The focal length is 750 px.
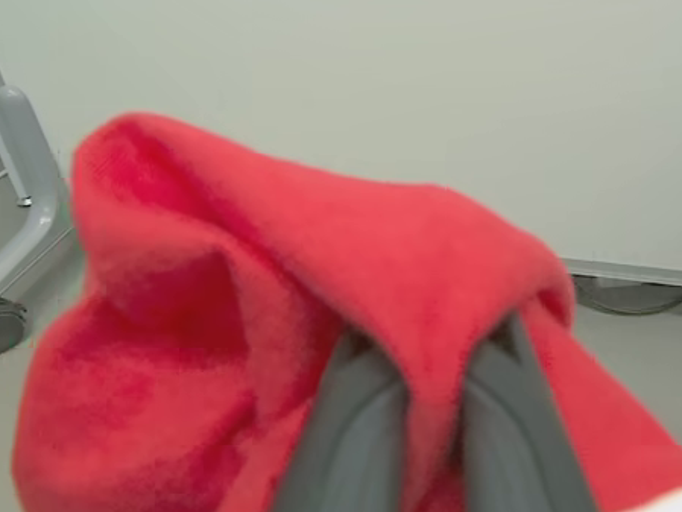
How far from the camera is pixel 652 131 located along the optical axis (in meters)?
0.62

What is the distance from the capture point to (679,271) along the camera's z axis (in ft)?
2.31

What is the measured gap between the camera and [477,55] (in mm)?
635

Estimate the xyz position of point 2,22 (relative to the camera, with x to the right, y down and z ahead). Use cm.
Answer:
(-35.2, -24.6, 80.7)

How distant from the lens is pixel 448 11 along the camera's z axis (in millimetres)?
618

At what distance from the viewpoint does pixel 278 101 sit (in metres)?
0.74

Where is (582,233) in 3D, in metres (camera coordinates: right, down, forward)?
(0.240, -0.023, 0.718)

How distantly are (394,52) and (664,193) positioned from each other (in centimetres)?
28.2

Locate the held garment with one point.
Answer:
(204, 380)

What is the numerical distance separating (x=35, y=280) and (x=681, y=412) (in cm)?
75.9

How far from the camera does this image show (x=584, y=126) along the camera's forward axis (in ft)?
2.10

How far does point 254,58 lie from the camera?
721mm

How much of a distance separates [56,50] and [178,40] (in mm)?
153

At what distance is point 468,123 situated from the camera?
0.68 m
